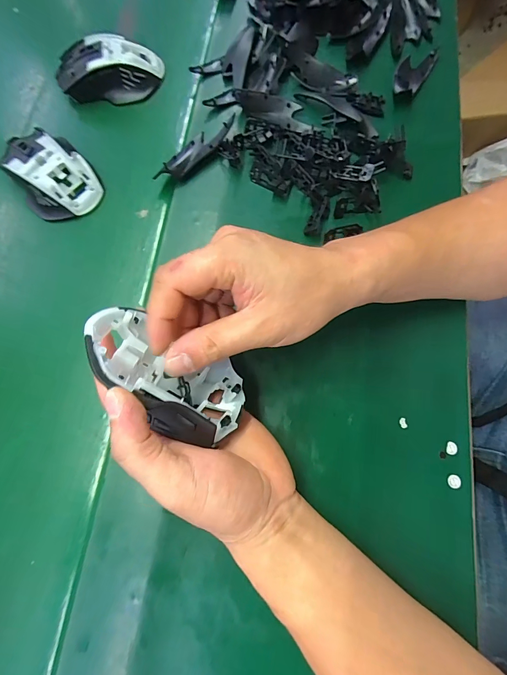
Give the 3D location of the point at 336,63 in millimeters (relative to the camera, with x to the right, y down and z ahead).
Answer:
(94, -312, 389)

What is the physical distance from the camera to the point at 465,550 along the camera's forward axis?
10.47 inches

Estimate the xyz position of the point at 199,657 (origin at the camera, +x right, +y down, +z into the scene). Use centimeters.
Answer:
(-3.8, 22.8, 24.4)

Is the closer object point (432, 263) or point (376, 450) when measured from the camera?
point (432, 263)

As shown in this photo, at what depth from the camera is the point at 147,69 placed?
0.378 meters

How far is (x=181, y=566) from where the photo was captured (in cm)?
26.1

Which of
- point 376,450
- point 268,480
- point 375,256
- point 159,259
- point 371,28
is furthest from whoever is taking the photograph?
point 371,28

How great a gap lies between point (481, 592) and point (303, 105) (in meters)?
0.547

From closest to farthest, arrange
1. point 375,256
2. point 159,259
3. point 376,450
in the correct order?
point 375,256
point 376,450
point 159,259

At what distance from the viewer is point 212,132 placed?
38.0 centimetres

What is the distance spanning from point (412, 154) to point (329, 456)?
0.318 metres

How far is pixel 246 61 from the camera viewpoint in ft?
1.243

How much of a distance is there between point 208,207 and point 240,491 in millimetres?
266

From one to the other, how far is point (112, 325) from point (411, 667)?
274 millimetres

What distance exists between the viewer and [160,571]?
0.258 meters

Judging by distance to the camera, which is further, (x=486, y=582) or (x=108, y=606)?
(x=486, y=582)

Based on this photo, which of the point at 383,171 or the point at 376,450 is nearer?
the point at 376,450

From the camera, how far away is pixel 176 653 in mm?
245

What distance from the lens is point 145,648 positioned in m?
0.244

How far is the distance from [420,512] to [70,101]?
0.536m

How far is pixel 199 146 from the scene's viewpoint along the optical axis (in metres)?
0.358

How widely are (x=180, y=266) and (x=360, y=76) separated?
349 millimetres

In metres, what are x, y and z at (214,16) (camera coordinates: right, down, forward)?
(-0.048, -0.396, 0.423)
